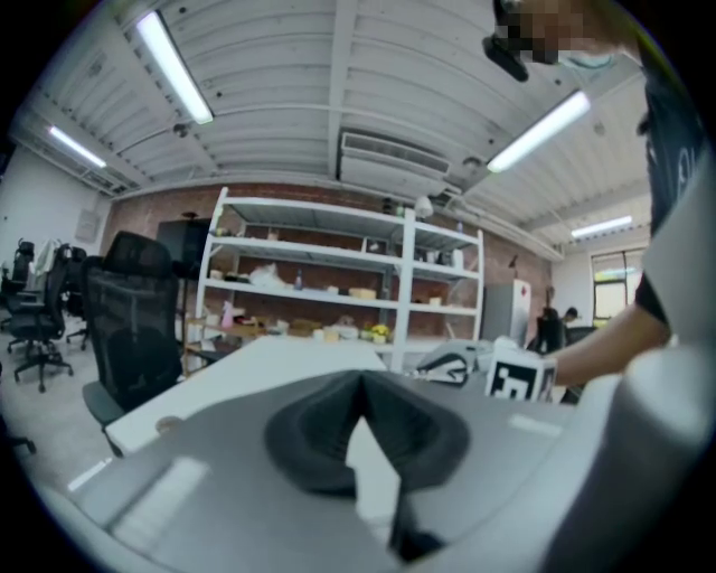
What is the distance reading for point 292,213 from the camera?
5.358ft

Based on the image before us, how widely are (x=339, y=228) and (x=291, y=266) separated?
765 millimetres

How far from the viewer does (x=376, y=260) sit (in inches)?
61.16

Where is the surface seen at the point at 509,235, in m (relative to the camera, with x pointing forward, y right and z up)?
(2.741, 3.085, 1.024)

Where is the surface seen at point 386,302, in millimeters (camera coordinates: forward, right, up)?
(1543, 241, -166)

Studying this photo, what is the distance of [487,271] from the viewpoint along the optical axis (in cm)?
263.6

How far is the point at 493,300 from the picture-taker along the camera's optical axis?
2326mm

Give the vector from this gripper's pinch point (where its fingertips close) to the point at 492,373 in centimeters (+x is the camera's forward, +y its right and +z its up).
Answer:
(4.1, 14.4, -4.9)

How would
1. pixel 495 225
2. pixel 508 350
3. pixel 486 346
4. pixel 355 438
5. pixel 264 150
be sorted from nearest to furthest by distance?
pixel 508 350
pixel 486 346
pixel 355 438
pixel 264 150
pixel 495 225

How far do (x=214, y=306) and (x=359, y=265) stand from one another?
6.565 feet

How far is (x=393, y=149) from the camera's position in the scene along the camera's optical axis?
1.551m

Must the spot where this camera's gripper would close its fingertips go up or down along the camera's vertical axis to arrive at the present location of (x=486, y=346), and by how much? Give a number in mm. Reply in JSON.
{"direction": "down", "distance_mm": 27}

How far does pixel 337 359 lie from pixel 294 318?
1.476 m

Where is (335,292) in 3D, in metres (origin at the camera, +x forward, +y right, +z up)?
(1.549, -0.236, -0.072)

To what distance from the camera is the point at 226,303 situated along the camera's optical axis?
1.207 metres

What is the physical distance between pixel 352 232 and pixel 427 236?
36.39 inches

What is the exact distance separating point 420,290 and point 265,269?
76.18 inches

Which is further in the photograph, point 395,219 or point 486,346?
point 395,219

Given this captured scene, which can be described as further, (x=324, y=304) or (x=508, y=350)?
(x=324, y=304)

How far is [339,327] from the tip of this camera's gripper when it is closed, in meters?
1.620

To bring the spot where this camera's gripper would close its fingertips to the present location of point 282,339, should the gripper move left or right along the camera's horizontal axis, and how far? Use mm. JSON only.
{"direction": "left", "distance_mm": 442}

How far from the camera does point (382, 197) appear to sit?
2248 mm

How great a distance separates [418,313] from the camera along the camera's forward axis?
2299 mm

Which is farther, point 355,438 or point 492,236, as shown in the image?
point 492,236

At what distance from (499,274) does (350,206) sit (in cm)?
299.0

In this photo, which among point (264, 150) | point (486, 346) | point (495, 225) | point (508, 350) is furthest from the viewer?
point (495, 225)

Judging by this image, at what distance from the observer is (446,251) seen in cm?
233.4
